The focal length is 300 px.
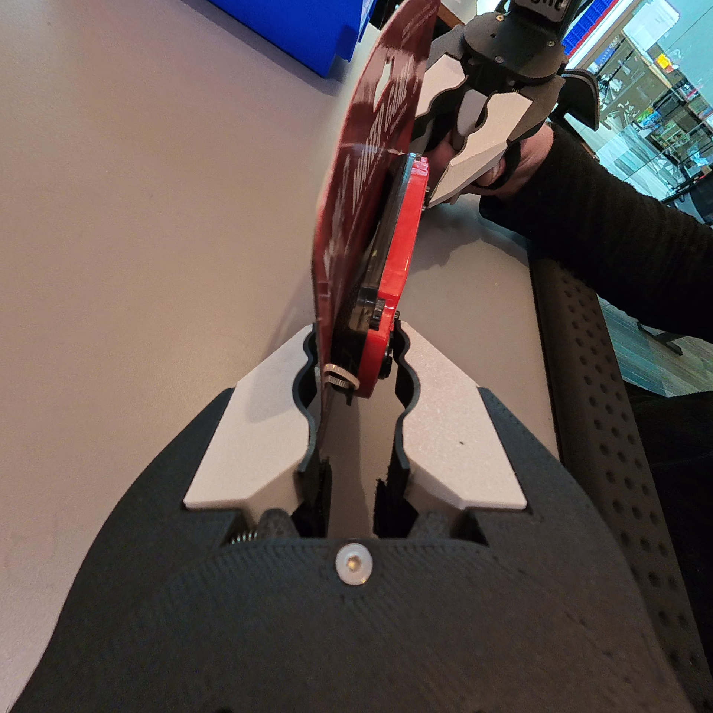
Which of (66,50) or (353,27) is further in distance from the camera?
(353,27)

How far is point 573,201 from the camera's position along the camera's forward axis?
0.304 metres

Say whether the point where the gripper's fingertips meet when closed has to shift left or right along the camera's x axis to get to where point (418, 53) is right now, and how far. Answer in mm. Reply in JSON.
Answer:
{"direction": "right", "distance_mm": 26}

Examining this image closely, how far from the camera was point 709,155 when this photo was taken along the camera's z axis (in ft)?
11.903

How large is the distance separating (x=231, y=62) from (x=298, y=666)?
0.393 meters

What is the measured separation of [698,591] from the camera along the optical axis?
0.807 feet

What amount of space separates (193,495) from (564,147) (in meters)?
0.394

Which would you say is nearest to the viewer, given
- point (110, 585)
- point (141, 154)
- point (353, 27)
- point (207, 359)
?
point (110, 585)

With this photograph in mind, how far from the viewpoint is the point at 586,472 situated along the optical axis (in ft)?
0.779

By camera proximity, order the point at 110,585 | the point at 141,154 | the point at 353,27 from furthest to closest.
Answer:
the point at 353,27 > the point at 141,154 > the point at 110,585

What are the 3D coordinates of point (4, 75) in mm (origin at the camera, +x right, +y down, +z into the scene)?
(-203, -162, 172)

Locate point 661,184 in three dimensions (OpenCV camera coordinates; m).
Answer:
(3.826, -2.159, 3.752)

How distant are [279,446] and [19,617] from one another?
12.0 centimetres

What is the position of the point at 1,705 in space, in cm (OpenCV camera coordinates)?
(-11.1, 10.9, 9.4)

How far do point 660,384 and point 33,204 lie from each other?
311.6 cm

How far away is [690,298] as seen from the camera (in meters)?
0.335

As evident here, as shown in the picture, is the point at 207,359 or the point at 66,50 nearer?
the point at 207,359

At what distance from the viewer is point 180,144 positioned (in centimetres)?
20.8

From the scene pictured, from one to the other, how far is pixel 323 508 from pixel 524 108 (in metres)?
0.280

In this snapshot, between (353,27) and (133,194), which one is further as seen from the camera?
(353,27)

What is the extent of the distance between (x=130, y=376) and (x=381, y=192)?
0.144m

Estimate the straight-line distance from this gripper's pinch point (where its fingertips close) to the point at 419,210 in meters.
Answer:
0.059

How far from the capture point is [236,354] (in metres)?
0.169

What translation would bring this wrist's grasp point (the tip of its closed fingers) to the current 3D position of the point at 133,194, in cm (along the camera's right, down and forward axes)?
(-13.3, -8.1, 2.7)

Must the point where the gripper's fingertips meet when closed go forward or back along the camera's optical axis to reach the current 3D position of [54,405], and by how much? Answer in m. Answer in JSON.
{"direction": "back", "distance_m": 0.025}

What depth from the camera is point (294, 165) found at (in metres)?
0.251

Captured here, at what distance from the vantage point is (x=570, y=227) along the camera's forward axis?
318 millimetres
